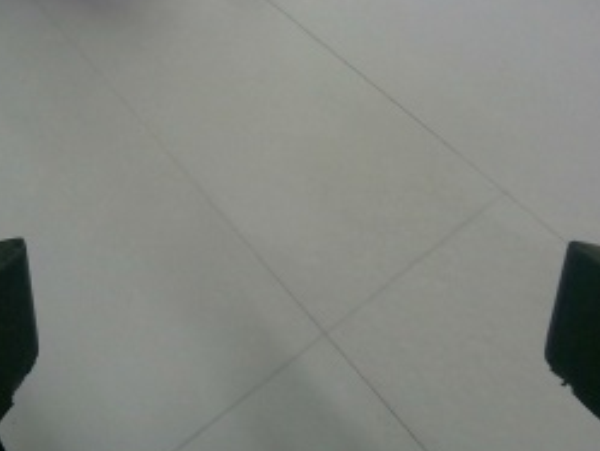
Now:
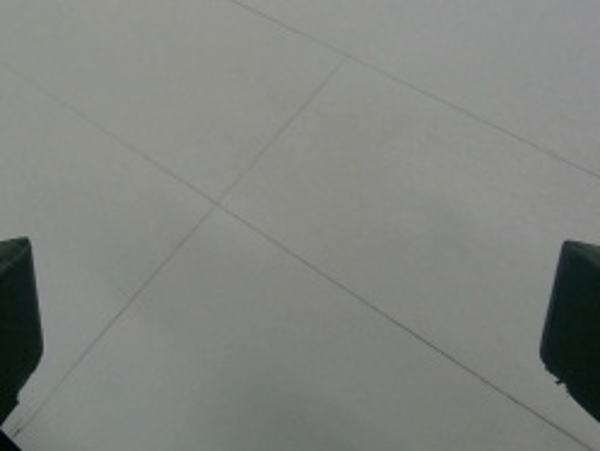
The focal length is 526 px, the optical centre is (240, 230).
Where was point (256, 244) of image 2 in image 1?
[359, 395]
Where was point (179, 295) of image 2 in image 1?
[263, 431]
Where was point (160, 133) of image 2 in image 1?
[278, 231]
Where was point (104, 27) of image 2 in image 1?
[242, 92]
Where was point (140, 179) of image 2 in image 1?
[247, 280]
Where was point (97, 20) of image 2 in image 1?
[236, 82]
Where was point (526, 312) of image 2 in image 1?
out of view
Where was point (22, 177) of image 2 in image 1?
[124, 242]
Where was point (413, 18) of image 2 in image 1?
[588, 163]
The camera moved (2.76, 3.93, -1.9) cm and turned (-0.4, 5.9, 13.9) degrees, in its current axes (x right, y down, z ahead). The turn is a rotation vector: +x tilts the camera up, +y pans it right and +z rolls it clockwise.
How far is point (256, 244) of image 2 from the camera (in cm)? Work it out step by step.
Match in image 1: (359, 395)
Lens distortion: small
Without the rotation = (359, 395) rotated by (0.4, -5.9, -13.9) degrees = (338, 361)
Parallax in y = 361 - 244 = 117 px
Pixels from centre = 361 - 230 = 131 px
Depth = (focal length · move down - pixels from centre · move ahead) / parallax = (526 · 3.93 - 131 · (-1.9)) / 117 = (2067.18 - (-248.9)) / 117 = 2316.08 / 117 = 19.8 cm
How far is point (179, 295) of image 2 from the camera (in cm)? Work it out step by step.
Match in image 1: (263, 431)
Lens distortion: small
Without the rotation = (263, 431) rotated by (0.4, -5.9, -13.9) degrees = (256, 421)
Parallax in y = 421 - 295 = 126 px
Pixels from centre = 421 - 230 = 191 px
Depth = (focal length · move down - pixels from centre · move ahead) / parallax = (526 · 3.93 - 191 · (-1.9)) / 126 = (2067.18 - (-362.9)) / 126 = 2430.08 / 126 = 19.3 cm
